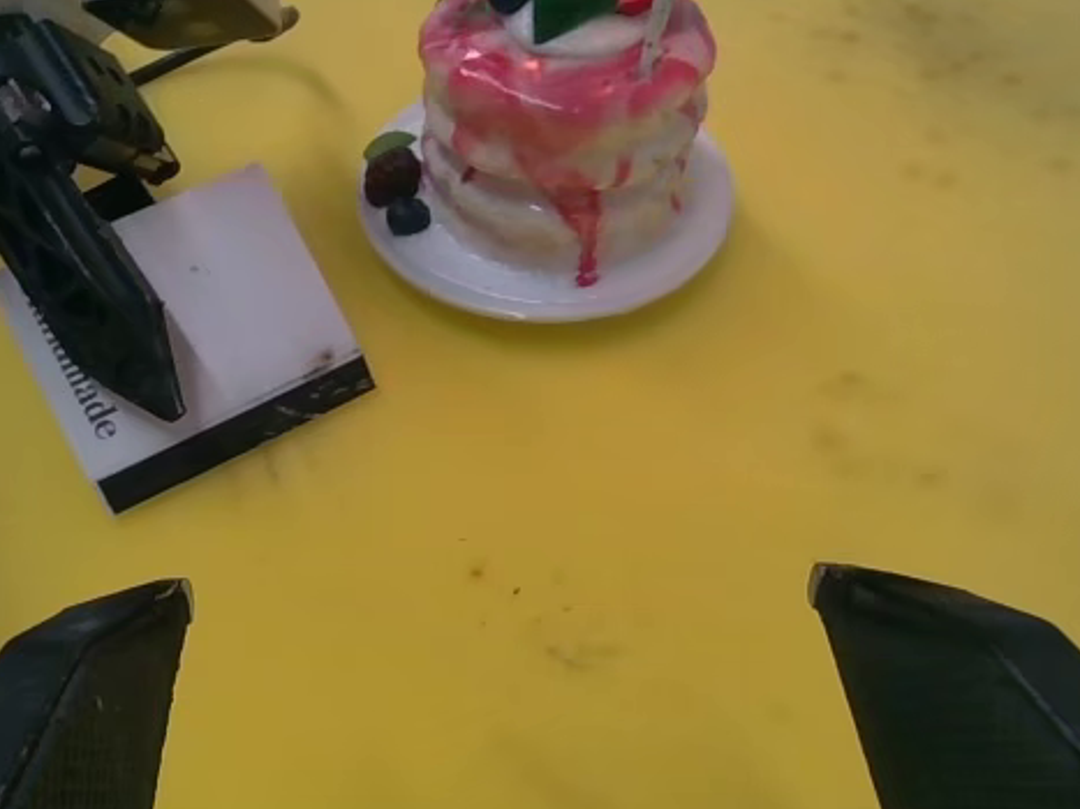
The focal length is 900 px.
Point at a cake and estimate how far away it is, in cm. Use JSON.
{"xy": [556, 146], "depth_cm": 24.3}
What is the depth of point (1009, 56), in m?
0.348
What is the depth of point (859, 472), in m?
0.251
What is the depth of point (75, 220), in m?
0.226
